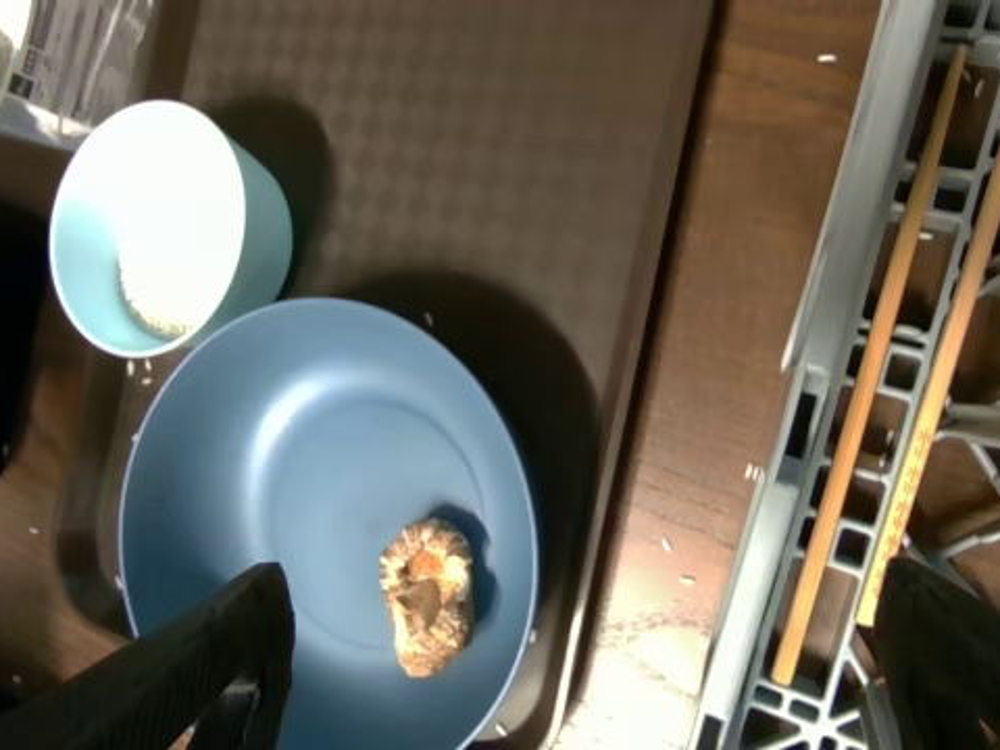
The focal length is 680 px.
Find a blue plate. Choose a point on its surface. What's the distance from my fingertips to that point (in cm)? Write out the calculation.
Where the fingertips would meet: pixel (587, 620), depth ≈ 9.5 cm
Blue plate: pixel (326, 436), depth ≈ 32.4 cm
Ahead = object depth - fingertip depth = 32.4 - 9.5 = 22.9 cm
Right of the fingertips ≈ -12.6 cm
Down from the fingertips ≈ -0.4 cm
Straight-line distance = √(ahead² + right² + down²) = √(22.9² + (-12.6)² + (-0.4)²) = 26.1 cm
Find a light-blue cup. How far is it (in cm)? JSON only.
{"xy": [163, 188], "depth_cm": 34.7}
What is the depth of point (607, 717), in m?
0.288
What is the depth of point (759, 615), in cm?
17.8
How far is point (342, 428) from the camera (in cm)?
32.2
